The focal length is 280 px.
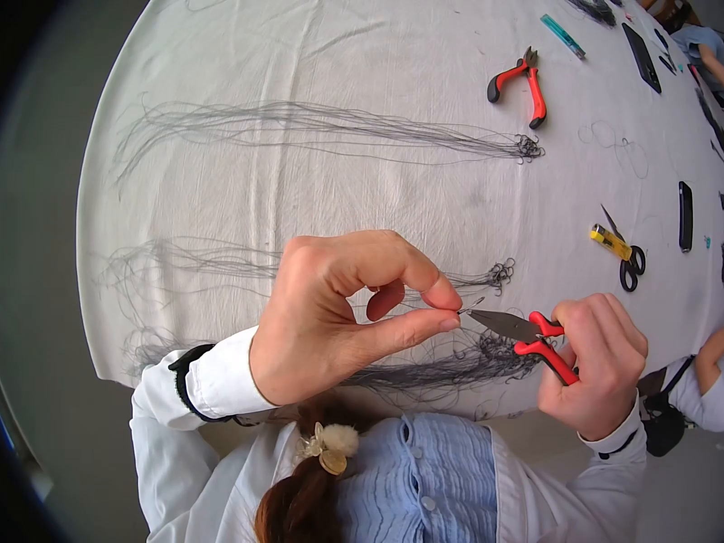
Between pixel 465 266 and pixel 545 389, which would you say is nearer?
pixel 545 389

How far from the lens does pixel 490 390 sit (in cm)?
26.4

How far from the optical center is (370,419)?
0.265 meters

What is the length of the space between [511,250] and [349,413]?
0.778 ft

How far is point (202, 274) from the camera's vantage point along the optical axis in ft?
0.793

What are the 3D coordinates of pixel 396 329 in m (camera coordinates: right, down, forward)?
(0.016, 0.027, 0.127)

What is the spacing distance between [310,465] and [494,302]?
22.0 cm

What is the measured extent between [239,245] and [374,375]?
0.177 m

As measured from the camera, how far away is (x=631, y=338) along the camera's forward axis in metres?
0.103

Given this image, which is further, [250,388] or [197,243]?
[197,243]

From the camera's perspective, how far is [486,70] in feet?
0.714

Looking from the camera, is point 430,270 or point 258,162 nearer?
point 430,270

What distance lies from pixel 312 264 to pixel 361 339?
1.62 inches

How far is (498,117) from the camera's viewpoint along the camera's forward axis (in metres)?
0.226

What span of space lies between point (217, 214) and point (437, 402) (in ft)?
0.949

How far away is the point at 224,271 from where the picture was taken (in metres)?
0.242

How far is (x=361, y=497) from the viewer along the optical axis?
137 mm

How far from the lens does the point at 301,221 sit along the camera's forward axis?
9.36 inches

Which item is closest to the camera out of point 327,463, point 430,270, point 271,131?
point 430,270

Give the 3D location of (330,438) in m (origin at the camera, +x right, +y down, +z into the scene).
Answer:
(-0.027, 0.120, 0.174)

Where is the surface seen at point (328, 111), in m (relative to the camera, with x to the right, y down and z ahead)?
(-0.035, -0.145, 0.223)

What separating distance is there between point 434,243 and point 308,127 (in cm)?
15.7

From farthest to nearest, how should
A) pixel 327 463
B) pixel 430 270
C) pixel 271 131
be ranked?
1. pixel 271 131
2. pixel 327 463
3. pixel 430 270
